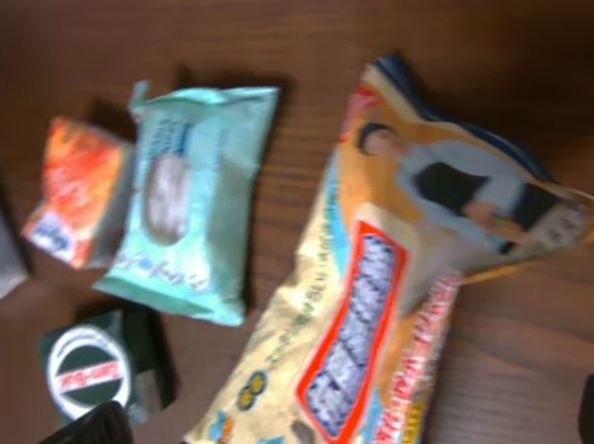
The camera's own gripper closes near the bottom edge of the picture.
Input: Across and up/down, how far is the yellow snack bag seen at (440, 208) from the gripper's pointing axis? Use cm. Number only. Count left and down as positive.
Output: -3.2, -2.2
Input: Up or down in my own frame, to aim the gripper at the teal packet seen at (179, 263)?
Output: down
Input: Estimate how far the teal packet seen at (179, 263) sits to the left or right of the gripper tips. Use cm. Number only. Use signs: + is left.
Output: +8.0
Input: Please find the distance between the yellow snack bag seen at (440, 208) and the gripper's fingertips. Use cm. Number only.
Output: 8.6
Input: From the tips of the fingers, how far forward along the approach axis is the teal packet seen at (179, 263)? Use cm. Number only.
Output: 13.8
